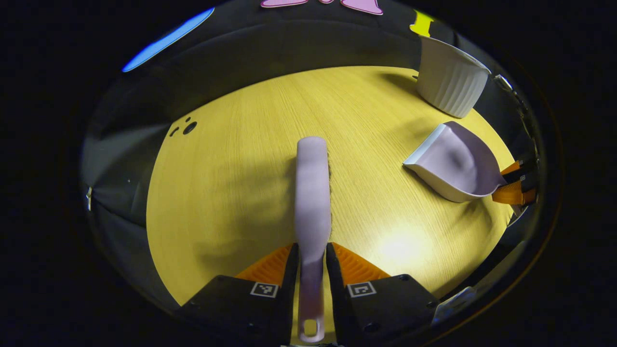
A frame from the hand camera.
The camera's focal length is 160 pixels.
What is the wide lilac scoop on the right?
It is a small dustpan.
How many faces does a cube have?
Six faces
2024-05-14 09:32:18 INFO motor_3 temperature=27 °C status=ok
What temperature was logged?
27 °C
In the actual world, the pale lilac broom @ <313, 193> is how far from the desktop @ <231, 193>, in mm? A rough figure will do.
The distance is about 129 mm.
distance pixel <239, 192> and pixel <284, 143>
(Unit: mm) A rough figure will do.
About 106 mm, straight-line.
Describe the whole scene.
A black gripper with orange fingers holds a long lilac brush upright in the middle of a wide fisheye view. Below it is a yellowish wood-grain tabletop, with a lilac dustpan and a white ribbed container on the right. The surroundings are dark, with a few bright coloured shapes near the top.
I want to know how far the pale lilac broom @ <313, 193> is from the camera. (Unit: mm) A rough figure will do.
About 137 mm from the camera.
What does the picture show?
A fisheye view of a gripper holding a pale lilac brush over a yellow wood-grain surface, with a dustpan and a white ribbed container nearby.
